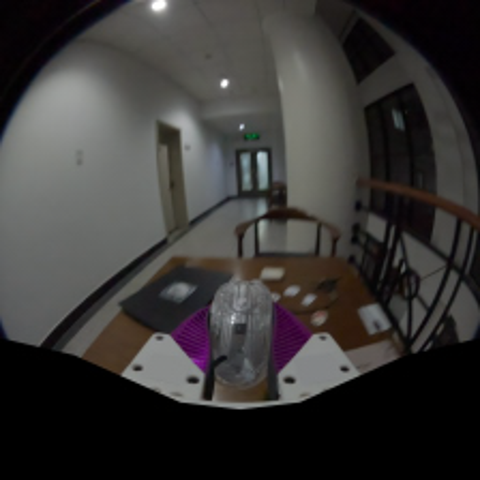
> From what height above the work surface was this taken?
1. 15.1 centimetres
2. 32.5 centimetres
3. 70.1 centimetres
2. 32.5 centimetres
